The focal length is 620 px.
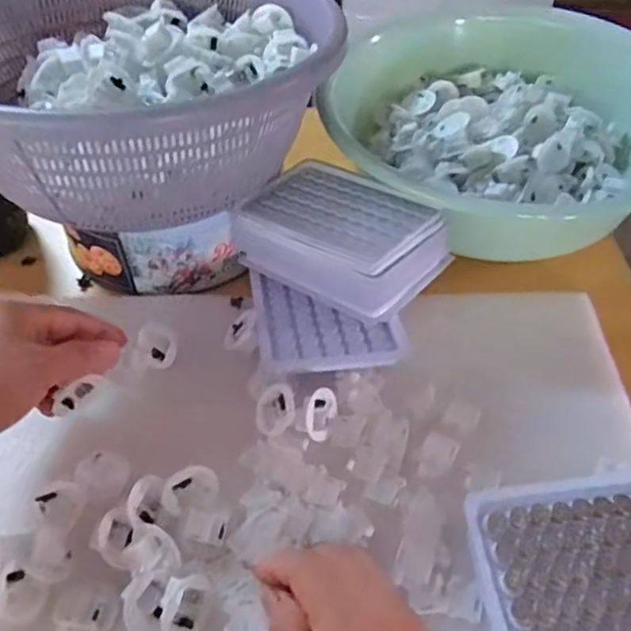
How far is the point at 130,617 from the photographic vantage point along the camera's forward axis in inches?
12.38

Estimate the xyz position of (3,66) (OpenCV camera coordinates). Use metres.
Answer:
(-0.239, -0.191, 0.475)

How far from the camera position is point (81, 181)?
354 millimetres

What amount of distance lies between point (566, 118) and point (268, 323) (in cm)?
34.8

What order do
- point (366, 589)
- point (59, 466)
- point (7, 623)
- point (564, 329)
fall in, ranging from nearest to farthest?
1. point (366, 589)
2. point (7, 623)
3. point (59, 466)
4. point (564, 329)

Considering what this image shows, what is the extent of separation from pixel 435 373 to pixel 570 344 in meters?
0.102

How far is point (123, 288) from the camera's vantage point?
49.0 centimetres

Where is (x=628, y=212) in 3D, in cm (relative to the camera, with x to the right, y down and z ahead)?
(22.8, -7.5, 45.0)

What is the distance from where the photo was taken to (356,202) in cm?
43.9

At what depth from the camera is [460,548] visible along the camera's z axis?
34.4 cm

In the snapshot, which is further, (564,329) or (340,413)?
(564,329)

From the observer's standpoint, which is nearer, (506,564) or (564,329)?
(506,564)

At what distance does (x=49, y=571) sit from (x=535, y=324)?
352mm

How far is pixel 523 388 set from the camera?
0.418m

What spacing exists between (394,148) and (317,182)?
4.91 inches

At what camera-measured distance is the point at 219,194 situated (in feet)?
1.300

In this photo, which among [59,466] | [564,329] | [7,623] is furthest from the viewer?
[564,329]

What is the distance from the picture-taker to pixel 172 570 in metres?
0.331

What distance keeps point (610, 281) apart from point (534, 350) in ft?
0.319

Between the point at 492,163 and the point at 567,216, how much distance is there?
0.251 feet

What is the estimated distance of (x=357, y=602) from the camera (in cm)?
27.2

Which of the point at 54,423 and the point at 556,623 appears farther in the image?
the point at 54,423

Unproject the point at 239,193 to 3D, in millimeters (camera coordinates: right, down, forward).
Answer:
(-52, -82, 418)
